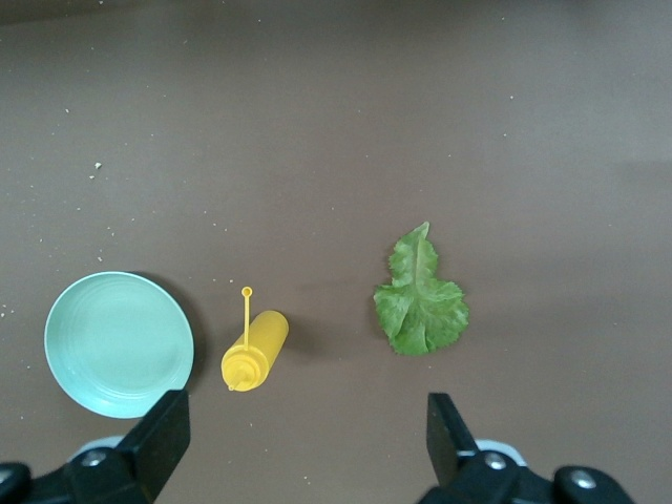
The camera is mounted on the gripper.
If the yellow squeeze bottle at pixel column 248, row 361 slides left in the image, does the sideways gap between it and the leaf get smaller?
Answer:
No
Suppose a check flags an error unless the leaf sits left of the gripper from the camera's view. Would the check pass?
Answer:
No
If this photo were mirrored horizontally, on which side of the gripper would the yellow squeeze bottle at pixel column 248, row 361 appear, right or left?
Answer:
Right
